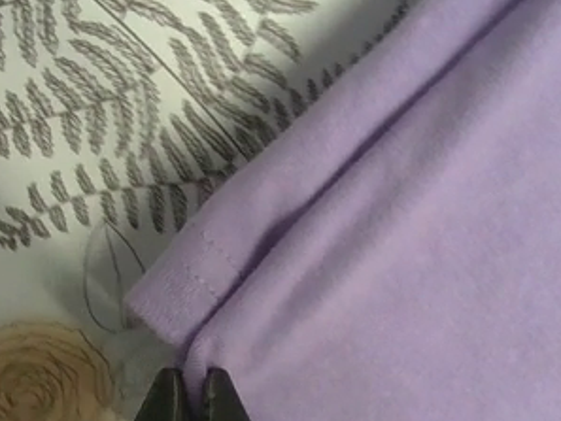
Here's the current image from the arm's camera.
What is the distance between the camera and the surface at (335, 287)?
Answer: From where the picture was taken, the surface at (335, 287) is about 160 mm away.
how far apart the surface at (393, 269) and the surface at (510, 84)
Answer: A string stretched from the surface at (393, 269) to the surface at (510, 84) would measure 45 mm.
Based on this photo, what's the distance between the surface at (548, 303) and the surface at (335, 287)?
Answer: The surface at (335, 287) lies at a distance from the surface at (548, 303) of about 61 mm.
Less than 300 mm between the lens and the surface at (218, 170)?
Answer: Yes.
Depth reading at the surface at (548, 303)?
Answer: The range from the camera to the surface at (548, 303) is 188 mm.
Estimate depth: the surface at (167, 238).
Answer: Looking through the camera, the surface at (167, 238) is about 161 mm away.
